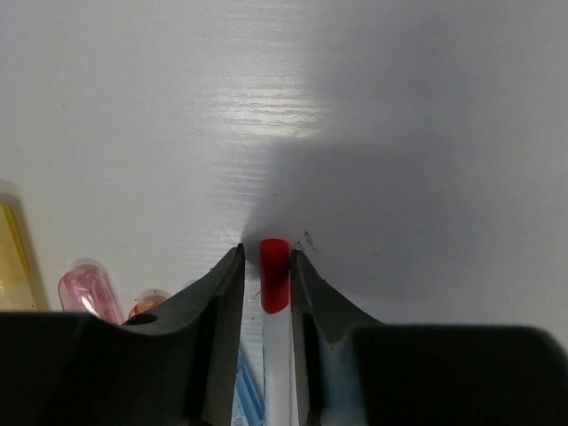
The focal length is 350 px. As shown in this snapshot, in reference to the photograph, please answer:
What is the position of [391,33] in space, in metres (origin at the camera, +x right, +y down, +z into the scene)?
(0.037, -0.062, 0.117)

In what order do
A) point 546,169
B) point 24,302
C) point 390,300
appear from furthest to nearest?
point 24,302 > point 390,300 > point 546,169

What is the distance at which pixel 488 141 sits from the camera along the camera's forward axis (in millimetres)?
124

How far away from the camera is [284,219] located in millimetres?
145

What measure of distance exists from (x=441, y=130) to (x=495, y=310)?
80mm

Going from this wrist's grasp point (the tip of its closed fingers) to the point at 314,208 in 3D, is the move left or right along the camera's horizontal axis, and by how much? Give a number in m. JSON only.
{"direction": "right", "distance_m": 0.019}

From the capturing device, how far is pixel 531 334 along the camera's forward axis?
0.034 meters

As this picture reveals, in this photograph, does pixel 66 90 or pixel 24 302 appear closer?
pixel 66 90

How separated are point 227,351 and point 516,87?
129 mm

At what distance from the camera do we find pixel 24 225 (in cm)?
16.6

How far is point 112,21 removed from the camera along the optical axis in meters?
0.129

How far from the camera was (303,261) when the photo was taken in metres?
0.127

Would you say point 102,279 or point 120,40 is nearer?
point 120,40

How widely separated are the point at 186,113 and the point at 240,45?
3.3 centimetres

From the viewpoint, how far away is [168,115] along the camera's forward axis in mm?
138

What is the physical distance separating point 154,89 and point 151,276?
0.278 ft

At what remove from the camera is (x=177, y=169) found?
0.475ft

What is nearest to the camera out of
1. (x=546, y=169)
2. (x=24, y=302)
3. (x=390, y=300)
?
(x=546, y=169)

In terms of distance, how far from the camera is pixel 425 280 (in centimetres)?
14.5

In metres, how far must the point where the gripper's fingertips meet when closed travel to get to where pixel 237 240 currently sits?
0.016

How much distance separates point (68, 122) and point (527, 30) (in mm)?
174

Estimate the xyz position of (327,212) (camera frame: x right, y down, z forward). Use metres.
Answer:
(0.018, -0.001, 0.142)

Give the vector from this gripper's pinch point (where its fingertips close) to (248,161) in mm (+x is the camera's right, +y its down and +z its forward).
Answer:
(-8, -39, -10)

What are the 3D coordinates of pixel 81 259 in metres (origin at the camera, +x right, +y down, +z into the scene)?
(-0.098, 0.022, 0.168)

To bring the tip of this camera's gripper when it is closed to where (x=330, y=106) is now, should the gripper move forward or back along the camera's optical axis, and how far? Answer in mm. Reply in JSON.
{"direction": "back", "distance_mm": 22}

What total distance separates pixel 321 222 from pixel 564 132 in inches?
3.57

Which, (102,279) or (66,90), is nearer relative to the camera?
(66,90)
